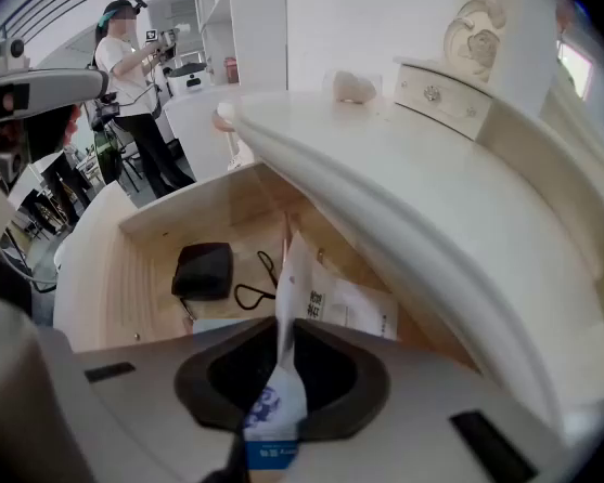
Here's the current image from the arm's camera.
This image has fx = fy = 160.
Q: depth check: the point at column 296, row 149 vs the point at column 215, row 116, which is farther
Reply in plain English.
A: It would be the point at column 215, row 116.
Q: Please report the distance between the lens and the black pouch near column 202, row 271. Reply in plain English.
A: It's about 16.3 cm away.
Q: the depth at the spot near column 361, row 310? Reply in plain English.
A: Approximately 16.3 cm.
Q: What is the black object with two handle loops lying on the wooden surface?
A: It looks like a pair of scissors with black handles.
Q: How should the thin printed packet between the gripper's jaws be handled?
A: Hold it with a light but steady grip so that it doesn't tear, crumple or slip out.
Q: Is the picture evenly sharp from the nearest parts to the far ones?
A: No, the gripper parts close to the camera look blurry, and the image is rather soft overall.
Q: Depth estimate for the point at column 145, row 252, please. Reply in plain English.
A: Close to 15.8 cm.
